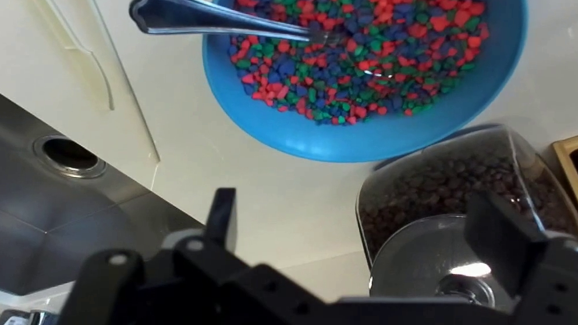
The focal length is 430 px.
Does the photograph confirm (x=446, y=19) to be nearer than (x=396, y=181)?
Yes

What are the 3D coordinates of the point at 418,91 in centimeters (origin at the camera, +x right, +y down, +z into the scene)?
(8.5, -4.7, 28.7)

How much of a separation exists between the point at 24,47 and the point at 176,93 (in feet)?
0.387

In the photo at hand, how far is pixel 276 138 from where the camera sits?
1.000ft

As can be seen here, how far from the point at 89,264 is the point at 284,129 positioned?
0.217 m

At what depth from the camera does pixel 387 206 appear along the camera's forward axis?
347 mm

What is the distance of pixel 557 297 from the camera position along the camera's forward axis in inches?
3.54

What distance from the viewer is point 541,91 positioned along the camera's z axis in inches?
13.64

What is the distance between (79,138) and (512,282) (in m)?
0.389

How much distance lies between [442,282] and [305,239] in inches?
10.61

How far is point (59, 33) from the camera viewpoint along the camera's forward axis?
0.309 m

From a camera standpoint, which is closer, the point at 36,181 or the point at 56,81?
the point at 56,81

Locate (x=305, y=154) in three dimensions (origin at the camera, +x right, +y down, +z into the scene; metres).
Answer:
(0.012, -0.006, 0.311)

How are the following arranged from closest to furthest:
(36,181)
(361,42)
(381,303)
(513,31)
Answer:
(381,303) < (513,31) < (361,42) < (36,181)

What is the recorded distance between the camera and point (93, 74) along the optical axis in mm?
339

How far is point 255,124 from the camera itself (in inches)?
11.61

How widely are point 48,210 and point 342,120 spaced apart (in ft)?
4.198

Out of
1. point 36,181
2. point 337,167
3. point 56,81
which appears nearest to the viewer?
point 56,81

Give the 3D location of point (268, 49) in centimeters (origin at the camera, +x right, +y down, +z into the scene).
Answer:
(-1.3, -7.1, 26.7)

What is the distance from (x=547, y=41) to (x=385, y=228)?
176mm

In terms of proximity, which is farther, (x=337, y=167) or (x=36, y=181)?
(x=36, y=181)

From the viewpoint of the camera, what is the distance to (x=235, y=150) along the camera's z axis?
0.415 meters

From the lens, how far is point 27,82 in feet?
1.140
